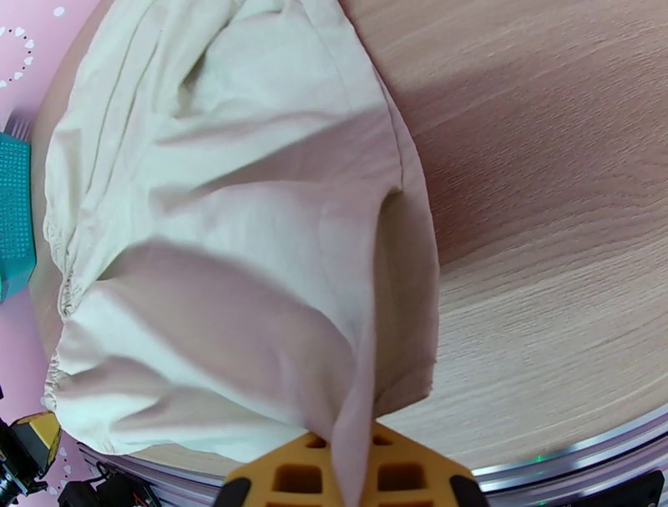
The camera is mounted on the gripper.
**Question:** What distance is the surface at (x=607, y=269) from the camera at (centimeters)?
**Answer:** I'd estimate 13.8 cm.

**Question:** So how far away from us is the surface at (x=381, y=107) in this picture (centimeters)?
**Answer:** Around 17.1 cm.

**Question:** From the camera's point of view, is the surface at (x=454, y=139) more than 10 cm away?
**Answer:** yes

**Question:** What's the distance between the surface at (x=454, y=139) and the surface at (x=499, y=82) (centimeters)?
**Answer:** Somewhere around 4.1 cm.

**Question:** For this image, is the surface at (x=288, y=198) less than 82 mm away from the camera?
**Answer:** no

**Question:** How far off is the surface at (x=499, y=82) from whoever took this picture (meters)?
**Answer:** Somewhere near 0.149 m.

